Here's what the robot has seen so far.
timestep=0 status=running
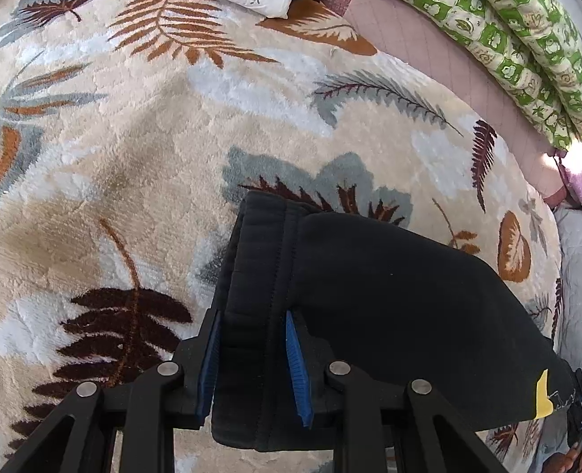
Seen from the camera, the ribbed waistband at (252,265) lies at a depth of 0.125 m.
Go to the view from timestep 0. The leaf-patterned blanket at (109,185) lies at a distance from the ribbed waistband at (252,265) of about 0.089 m.
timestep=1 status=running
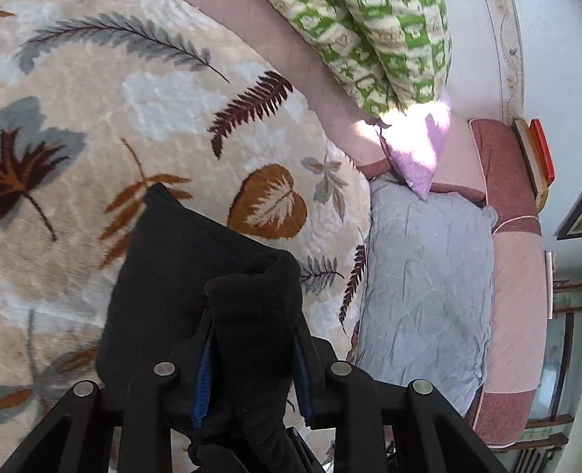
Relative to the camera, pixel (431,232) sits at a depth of 0.600 m.
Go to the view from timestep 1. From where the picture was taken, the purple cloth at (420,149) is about 0.559 m away.
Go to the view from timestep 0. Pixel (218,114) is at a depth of 0.170 m.
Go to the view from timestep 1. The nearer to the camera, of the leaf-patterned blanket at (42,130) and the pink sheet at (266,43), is the leaf-patterned blanket.
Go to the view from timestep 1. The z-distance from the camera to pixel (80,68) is 0.153 m.
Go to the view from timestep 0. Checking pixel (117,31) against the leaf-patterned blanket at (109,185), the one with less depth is the leaf-patterned blanket at (109,185).
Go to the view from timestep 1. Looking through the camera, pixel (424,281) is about 0.564 m away.
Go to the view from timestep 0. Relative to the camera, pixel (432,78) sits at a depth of 0.340 m.
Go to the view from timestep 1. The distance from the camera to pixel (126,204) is 0.198 m.
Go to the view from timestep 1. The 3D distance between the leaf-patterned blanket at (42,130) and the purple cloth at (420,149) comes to 0.659 m.
